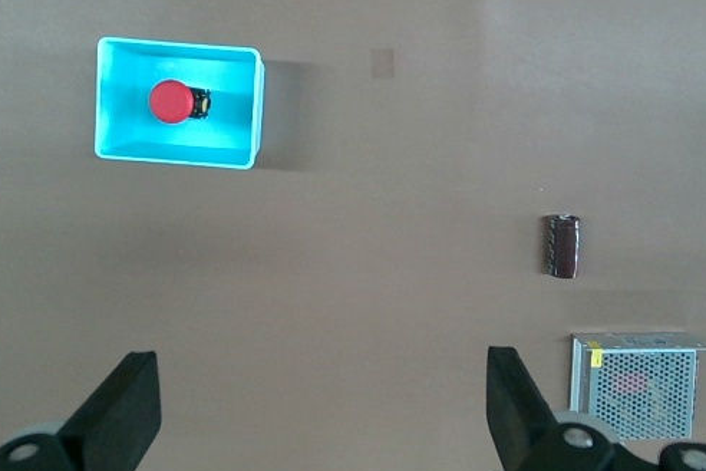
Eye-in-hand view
[INFO] the red button at column 171, row 96 offset from the jaw tips along pointing direction (millimetres): 336
[INFO] horizontal and vertical fingertip correction for the red button at column 171, row 96 (millimetres): 159 to the left; 82 up
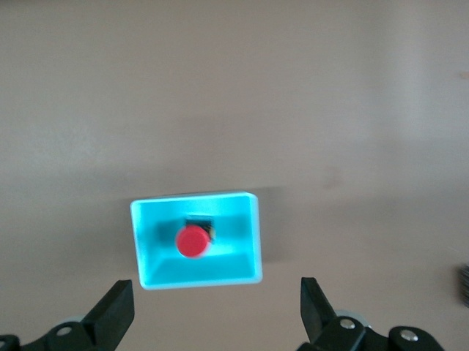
[INFO] the red button at column 193, row 239 offset from the jaw tips along pointing direction (millimetres): 156
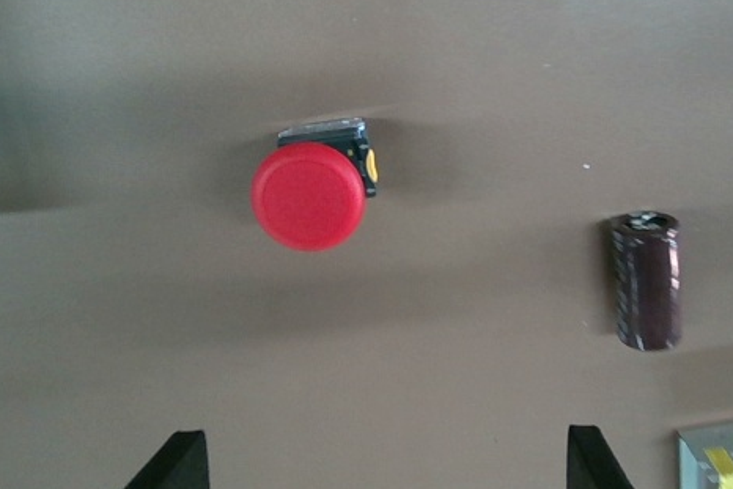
[INFO] the red button at column 307, row 191 offset from the jaw tips along pointing direction (millimetres): 48
